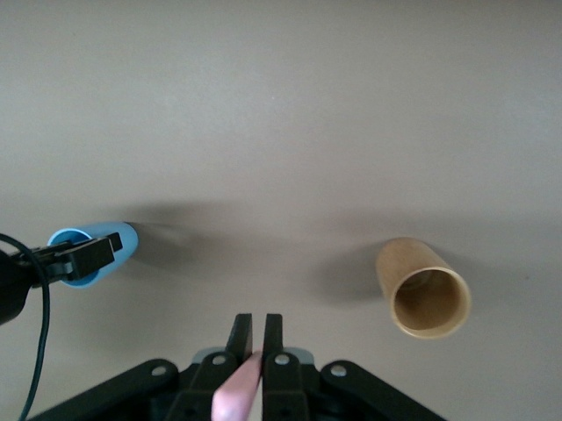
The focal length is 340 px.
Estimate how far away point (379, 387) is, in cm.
10.2
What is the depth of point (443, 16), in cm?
41.7
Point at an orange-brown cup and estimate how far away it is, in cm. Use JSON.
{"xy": [426, 298], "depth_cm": 44.5}
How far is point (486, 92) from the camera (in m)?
0.427
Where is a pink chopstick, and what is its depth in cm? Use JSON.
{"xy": [237, 395], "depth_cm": 9.7}
